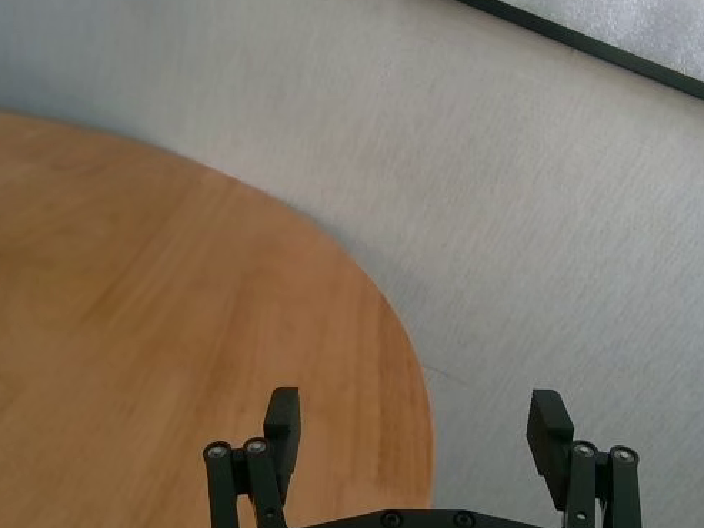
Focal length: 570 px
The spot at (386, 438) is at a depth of 35 cm.
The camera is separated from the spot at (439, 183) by 54 cm.
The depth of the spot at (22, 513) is 25 cm.
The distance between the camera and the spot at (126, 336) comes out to 36 cm.
